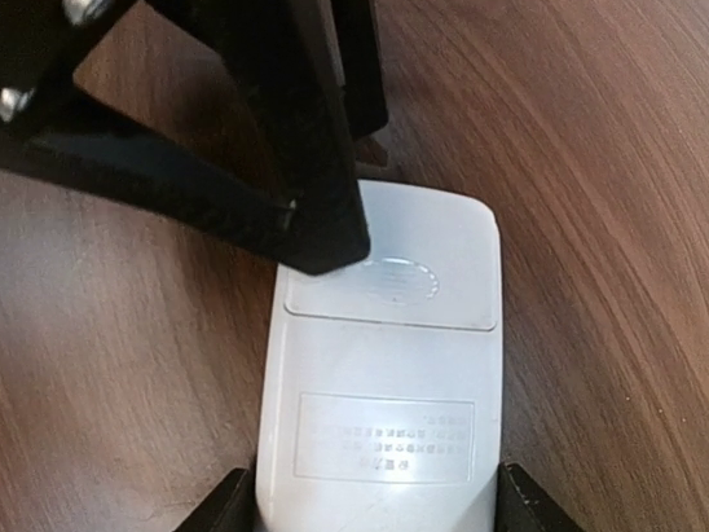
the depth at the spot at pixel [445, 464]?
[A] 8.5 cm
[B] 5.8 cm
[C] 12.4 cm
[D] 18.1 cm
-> A
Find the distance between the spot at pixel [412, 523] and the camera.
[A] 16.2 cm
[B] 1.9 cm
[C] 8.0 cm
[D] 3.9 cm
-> C
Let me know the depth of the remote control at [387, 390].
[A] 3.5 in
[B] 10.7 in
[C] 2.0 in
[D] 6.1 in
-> A
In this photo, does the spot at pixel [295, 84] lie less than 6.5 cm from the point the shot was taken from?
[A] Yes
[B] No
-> A
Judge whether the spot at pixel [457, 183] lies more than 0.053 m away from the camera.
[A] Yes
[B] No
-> A
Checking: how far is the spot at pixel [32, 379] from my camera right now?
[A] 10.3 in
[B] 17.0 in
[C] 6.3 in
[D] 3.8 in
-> D
